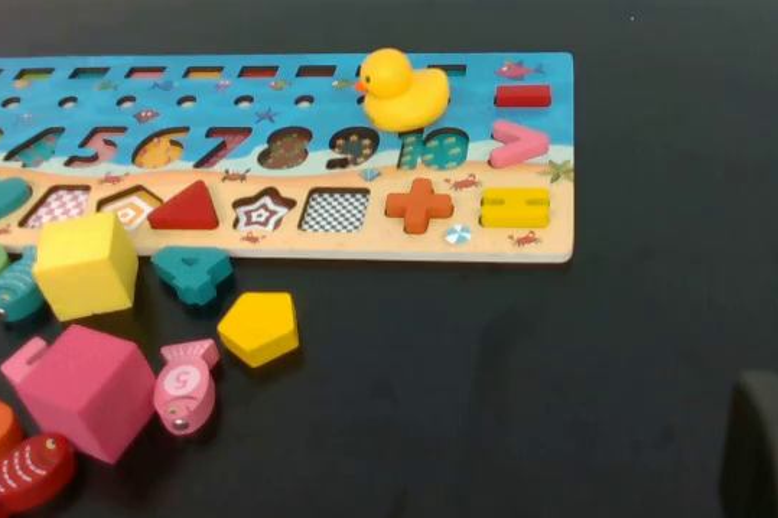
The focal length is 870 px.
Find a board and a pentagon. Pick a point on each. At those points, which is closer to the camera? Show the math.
Board: pixel (274, 248), depth ≈ 39.4 cm
Pentagon: pixel (260, 328), depth ≈ 34.6 cm
Depths: 34.6 < 39.4
Answer: pentagon
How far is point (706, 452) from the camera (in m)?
0.30
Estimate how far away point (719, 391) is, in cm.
31.8
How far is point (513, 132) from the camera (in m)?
0.44
